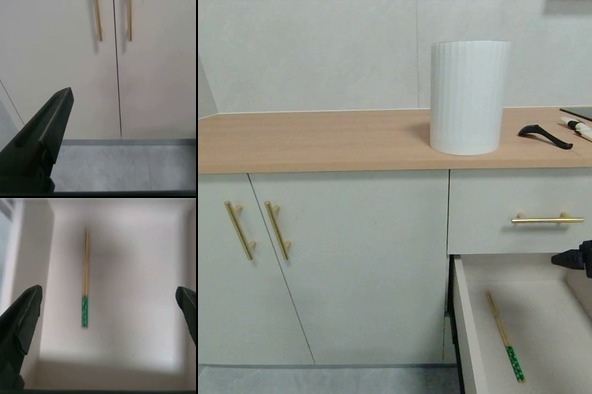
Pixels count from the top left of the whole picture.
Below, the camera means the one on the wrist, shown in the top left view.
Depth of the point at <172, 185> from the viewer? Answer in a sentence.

Along the camera's viewing axis, the point at <172, 185> is 67.7 centimetres out.

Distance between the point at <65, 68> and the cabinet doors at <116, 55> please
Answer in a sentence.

The point at <65, 68> and the cabinet doors at <116, 55> are 16.8 centimetres apart.

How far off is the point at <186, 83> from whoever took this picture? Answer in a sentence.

The camera depth at the point at <186, 83> is 55.2 centimetres.

